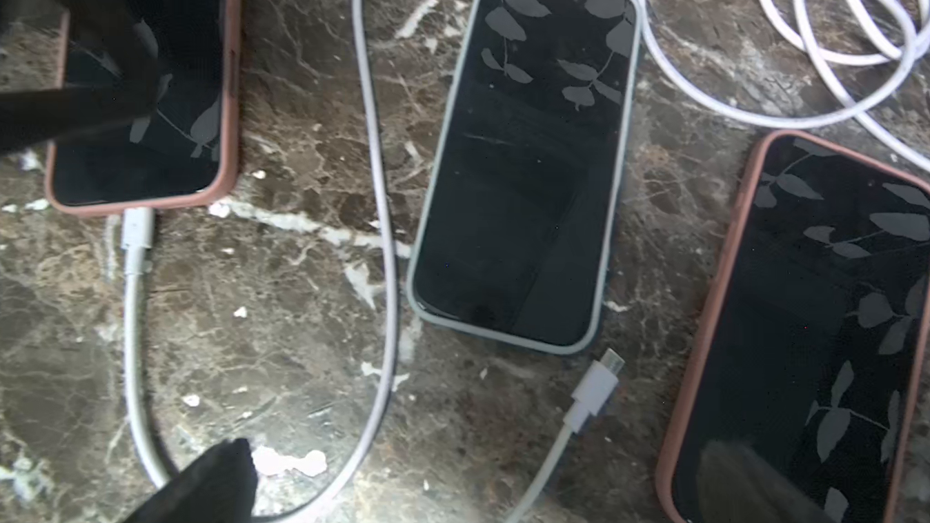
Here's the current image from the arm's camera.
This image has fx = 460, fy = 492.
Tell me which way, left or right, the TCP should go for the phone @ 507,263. Right
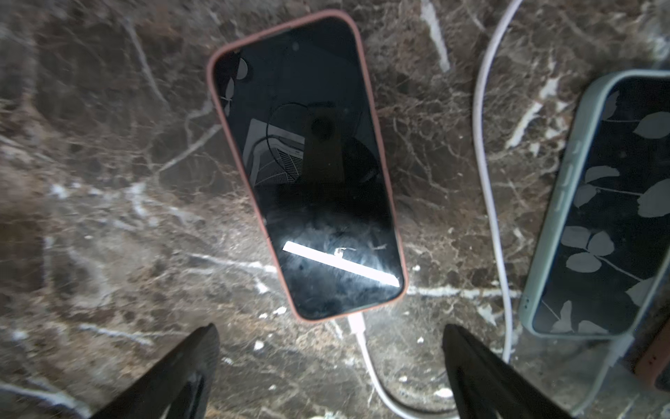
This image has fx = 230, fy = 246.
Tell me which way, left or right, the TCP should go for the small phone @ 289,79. Left
